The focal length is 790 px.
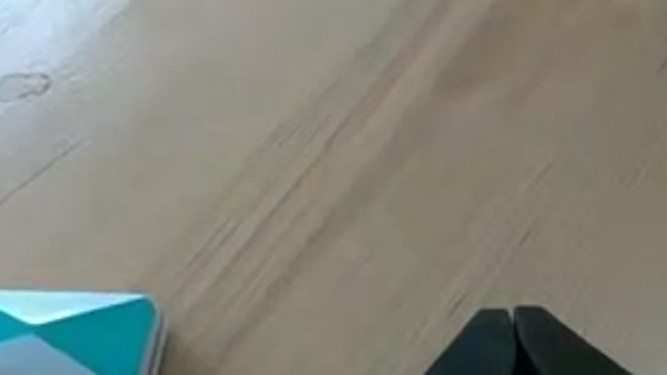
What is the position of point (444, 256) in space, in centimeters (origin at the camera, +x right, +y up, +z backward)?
(1.9, -1.2, -13.2)

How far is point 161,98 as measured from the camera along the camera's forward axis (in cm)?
15.7

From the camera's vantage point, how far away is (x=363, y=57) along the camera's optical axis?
157mm

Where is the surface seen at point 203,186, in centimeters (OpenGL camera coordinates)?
(-2.2, 0.0, -14.5)

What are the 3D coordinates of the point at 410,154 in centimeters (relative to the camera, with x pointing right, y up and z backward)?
(1.4, 0.6, -14.4)

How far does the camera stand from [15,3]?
17.5 cm

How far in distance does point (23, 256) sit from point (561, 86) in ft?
0.331

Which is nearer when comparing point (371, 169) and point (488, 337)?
point (488, 337)

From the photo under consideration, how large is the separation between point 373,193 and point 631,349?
2.01 inches

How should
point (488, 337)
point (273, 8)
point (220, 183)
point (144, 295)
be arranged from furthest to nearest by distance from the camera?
point (273, 8) > point (220, 183) > point (144, 295) > point (488, 337)

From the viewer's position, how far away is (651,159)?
0.137 m

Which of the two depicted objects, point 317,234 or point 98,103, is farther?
point 98,103

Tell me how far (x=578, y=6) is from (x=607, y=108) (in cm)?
2.7

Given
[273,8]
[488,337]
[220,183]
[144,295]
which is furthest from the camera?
[273,8]

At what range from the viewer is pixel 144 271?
5.40 inches

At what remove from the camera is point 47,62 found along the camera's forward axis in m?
0.165

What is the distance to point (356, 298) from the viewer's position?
0.130 meters

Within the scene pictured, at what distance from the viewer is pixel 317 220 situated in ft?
0.455

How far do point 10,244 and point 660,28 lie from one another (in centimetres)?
12.8

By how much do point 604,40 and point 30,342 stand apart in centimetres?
11.5

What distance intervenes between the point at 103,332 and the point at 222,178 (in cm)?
3.6

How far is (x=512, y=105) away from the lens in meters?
0.147

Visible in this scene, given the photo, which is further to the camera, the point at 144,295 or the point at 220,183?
the point at 220,183
